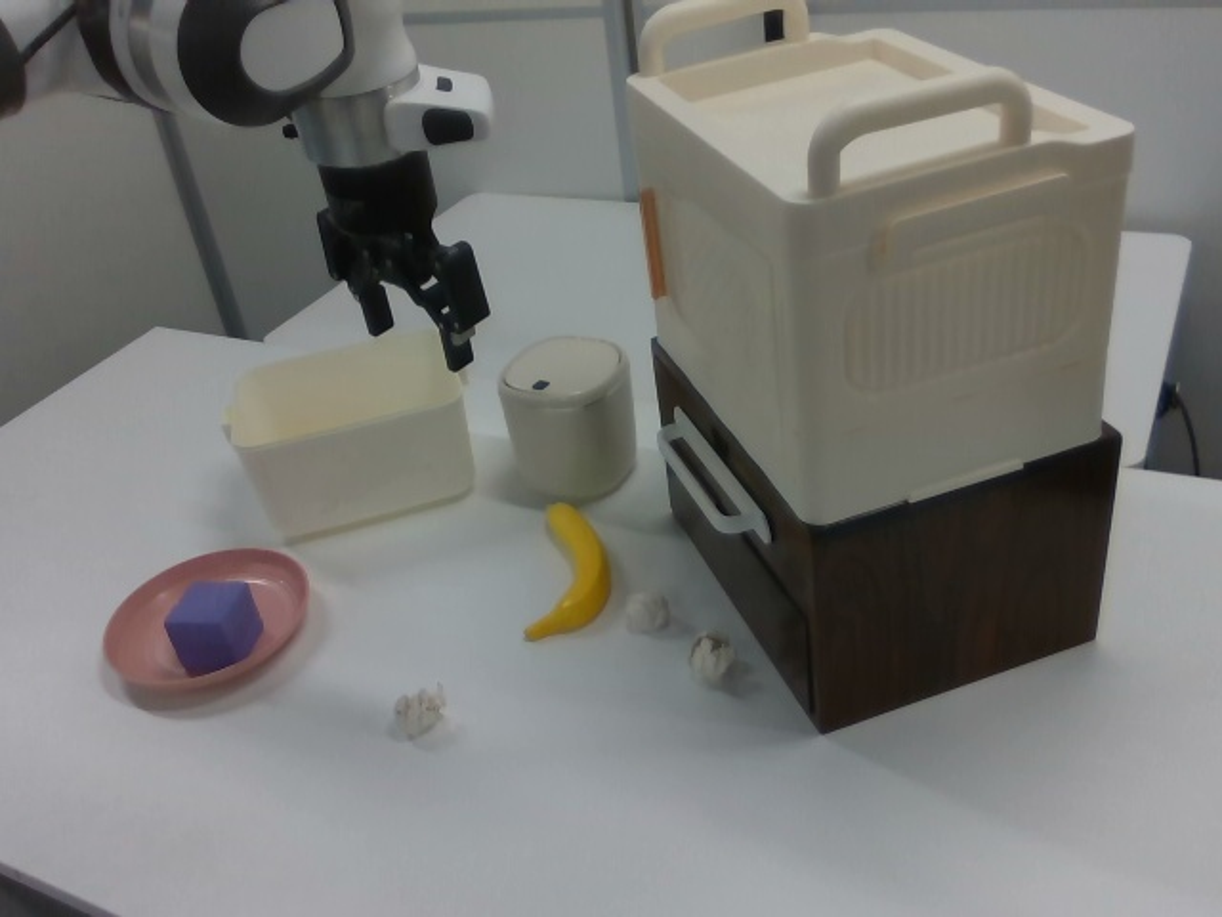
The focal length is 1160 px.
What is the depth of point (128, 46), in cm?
65.1
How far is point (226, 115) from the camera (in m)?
0.657
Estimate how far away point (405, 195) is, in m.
0.785
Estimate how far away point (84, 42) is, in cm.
67.5
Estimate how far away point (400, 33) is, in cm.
73.7
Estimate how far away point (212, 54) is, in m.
0.629
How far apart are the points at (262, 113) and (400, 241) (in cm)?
16.2
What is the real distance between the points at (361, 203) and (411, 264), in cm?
5.9
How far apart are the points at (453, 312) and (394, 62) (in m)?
0.171
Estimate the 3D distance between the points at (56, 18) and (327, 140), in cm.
16.5
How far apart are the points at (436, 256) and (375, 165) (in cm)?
7.2
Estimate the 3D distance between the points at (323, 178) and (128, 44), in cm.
16.0
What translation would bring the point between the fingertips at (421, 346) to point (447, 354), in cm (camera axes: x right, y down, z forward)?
2.7, 1.0, -4.2
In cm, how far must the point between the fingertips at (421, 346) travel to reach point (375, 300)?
5.2
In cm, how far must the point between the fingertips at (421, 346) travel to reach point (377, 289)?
5.7
